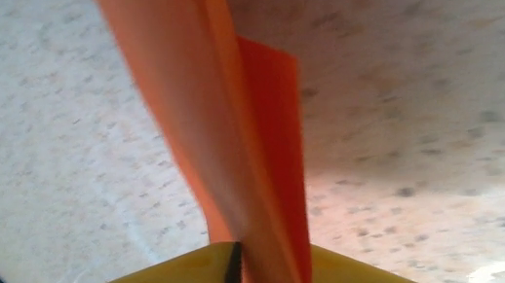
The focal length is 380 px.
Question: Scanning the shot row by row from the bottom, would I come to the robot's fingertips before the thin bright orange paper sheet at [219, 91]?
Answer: yes

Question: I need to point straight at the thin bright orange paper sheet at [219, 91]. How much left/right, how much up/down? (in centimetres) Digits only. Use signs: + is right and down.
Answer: (-1.1, -3.5)

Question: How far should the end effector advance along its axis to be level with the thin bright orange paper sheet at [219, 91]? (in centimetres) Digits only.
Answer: 2.3

